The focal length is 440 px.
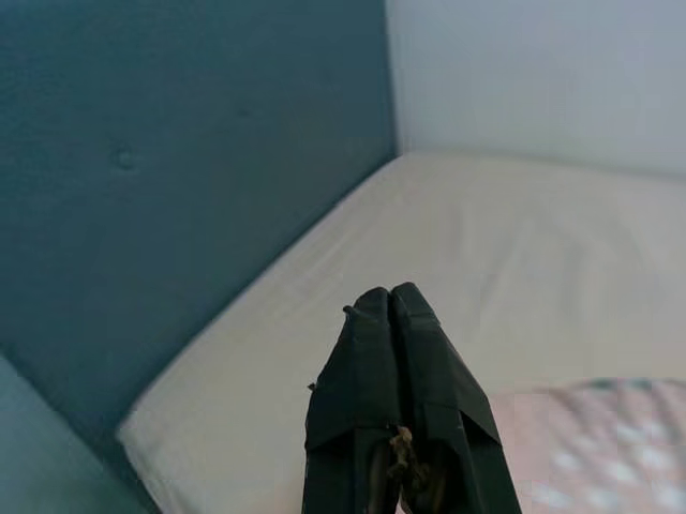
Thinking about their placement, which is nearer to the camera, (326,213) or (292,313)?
(292,313)

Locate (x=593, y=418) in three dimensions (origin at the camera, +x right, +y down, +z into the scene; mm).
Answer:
(253, 166, 443)

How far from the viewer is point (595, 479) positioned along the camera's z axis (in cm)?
38.9

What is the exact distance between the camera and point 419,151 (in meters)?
1.04

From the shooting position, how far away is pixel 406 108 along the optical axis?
3.251 feet

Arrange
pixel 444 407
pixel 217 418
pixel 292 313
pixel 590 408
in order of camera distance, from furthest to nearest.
pixel 292 313
pixel 217 418
pixel 590 408
pixel 444 407

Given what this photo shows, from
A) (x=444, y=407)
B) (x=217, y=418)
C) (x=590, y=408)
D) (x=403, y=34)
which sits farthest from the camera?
(x=403, y=34)

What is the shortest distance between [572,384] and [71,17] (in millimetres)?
691

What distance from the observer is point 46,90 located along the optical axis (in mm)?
468

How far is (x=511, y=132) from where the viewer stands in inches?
35.50

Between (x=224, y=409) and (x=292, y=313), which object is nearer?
(x=224, y=409)

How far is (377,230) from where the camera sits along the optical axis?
0.83 m

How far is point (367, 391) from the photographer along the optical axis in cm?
6.8

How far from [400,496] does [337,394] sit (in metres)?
0.02

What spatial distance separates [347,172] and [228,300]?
0.39 m

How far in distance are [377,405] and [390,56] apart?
3.252 feet

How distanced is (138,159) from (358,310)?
0.56m

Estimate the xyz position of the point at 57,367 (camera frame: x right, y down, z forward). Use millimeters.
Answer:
(-354, 140, 540)

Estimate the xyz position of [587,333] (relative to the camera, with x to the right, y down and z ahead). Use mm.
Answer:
(316, 102, 564)

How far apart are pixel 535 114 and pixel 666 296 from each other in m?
0.44

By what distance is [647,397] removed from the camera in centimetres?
44.5

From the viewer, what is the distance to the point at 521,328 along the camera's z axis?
0.59 metres

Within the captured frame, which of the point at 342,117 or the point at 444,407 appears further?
the point at 342,117
